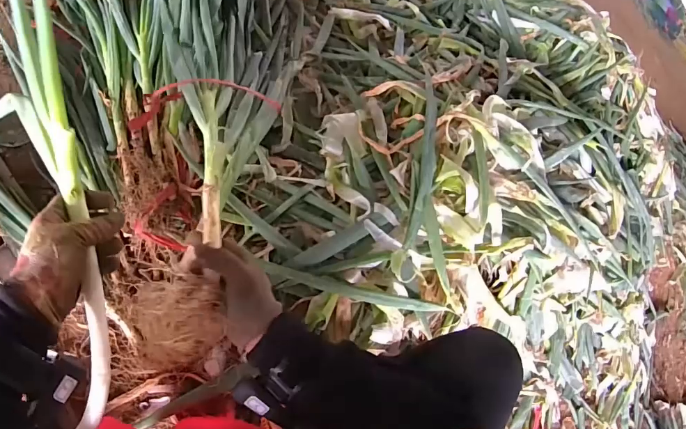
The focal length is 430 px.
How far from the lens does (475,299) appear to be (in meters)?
0.92

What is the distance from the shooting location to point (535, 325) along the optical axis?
1.01 meters

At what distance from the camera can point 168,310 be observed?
40.7 cm

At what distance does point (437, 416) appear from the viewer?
1.465 ft

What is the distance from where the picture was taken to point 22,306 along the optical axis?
9.68 inches

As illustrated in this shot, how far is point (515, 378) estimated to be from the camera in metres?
0.47

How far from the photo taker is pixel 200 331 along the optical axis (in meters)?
0.42

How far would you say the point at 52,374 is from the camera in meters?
0.27

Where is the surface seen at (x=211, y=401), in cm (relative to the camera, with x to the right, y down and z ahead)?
(-22.1, 34.6, 70.1)

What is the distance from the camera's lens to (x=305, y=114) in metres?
1.03
